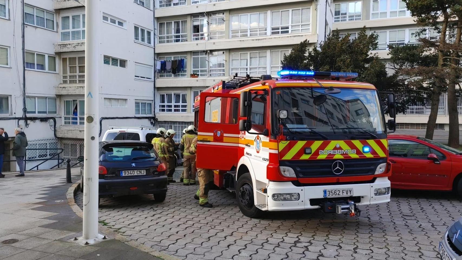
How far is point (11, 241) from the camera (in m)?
5.219
